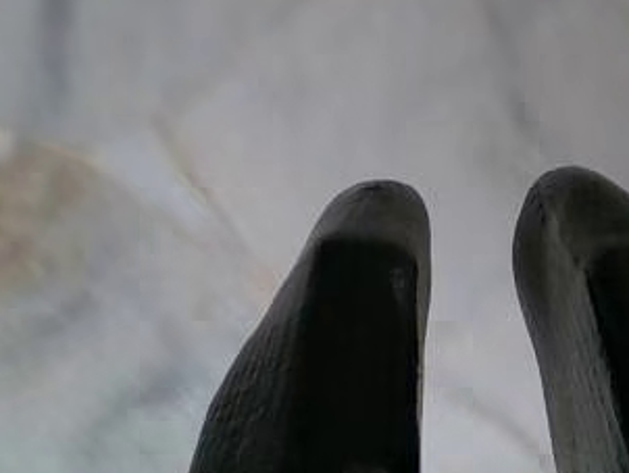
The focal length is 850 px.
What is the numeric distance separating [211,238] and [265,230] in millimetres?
56

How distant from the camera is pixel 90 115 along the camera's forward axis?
34.64 inches

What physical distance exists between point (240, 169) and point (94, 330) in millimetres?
212

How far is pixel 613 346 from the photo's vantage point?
6.2 centimetres

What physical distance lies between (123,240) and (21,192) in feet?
0.44

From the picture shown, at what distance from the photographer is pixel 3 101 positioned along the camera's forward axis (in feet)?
3.02

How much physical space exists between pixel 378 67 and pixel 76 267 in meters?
0.36

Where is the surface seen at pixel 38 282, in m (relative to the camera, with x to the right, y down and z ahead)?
(-0.273, 0.044, 0.887)

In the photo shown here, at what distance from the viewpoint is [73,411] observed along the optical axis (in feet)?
2.82

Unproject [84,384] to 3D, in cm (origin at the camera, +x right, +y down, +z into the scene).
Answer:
(-21.8, 14.0, 85.8)

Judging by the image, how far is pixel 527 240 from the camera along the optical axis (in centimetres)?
9.1

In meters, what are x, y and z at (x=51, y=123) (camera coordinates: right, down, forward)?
(-0.269, -0.117, 0.897)

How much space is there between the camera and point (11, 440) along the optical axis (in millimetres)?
886

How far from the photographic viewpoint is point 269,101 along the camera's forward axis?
2.665 ft

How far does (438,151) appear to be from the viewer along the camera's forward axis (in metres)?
0.75

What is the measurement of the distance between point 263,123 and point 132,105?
14.5cm

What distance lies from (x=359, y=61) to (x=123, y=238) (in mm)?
288

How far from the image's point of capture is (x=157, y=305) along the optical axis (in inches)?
32.85
